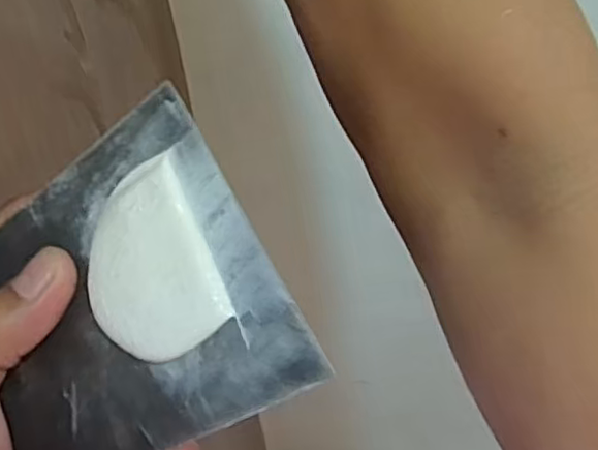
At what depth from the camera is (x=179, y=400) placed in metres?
0.19

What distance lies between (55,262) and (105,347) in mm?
29

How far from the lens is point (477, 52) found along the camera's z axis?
210mm

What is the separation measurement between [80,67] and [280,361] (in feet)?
0.71

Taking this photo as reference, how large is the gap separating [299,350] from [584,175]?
10.0 cm

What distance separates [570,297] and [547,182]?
0.115 feet

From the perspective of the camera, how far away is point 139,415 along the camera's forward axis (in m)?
0.19

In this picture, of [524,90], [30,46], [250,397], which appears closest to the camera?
[250,397]

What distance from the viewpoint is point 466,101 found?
0.708 ft

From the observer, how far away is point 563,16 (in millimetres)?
207

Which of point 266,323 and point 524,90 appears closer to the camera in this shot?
point 266,323

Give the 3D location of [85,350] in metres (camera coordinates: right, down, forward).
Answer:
(-0.063, 0.037, 0.200)

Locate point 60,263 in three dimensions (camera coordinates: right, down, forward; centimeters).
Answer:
(-7.0, 1.1, 19.8)

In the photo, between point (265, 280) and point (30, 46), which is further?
point (30, 46)

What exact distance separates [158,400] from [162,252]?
42 millimetres

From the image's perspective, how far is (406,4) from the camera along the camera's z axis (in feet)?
0.71

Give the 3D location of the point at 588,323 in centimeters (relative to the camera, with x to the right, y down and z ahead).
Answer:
(8.3, 2.8, 19.7)

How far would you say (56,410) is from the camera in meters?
0.20

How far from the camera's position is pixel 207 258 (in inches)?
7.55

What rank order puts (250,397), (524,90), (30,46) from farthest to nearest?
(30,46)
(524,90)
(250,397)

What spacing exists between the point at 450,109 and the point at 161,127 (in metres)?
0.09

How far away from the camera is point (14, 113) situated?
0.28 meters
